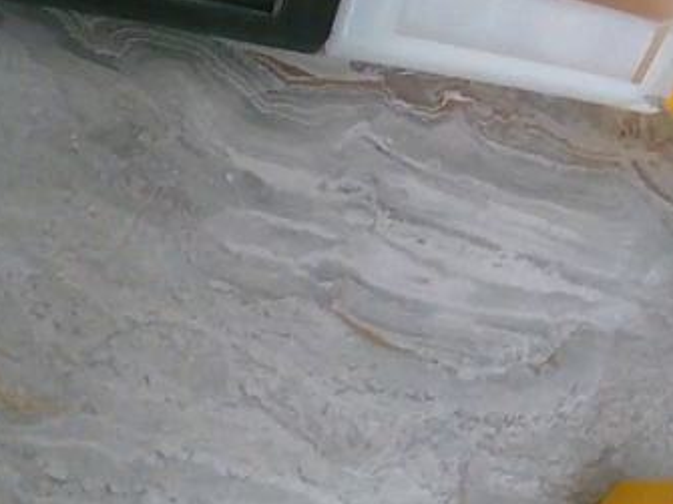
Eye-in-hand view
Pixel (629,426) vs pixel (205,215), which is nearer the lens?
pixel (205,215)
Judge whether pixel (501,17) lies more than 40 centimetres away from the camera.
no
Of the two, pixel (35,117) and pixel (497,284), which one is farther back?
pixel (497,284)
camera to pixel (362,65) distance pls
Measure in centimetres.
24.5 centimetres
